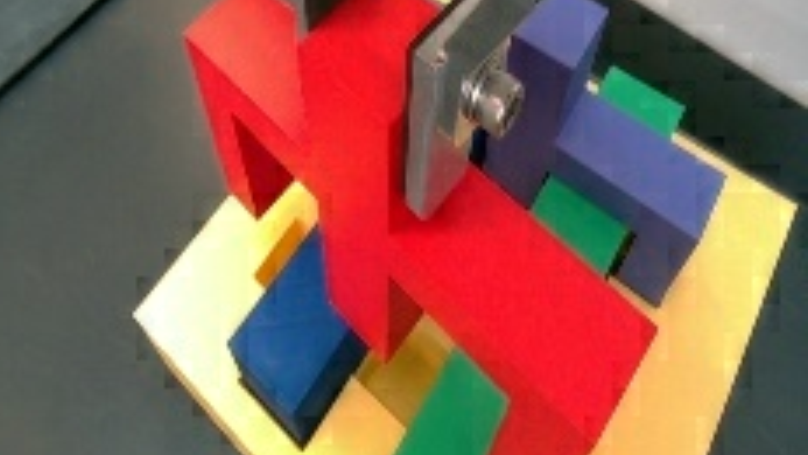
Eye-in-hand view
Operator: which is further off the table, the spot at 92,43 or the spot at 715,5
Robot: The spot at 715,5 is higher.
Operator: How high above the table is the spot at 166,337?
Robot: Its height is 5 cm.
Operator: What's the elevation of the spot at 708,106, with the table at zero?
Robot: Its height is 2 cm.
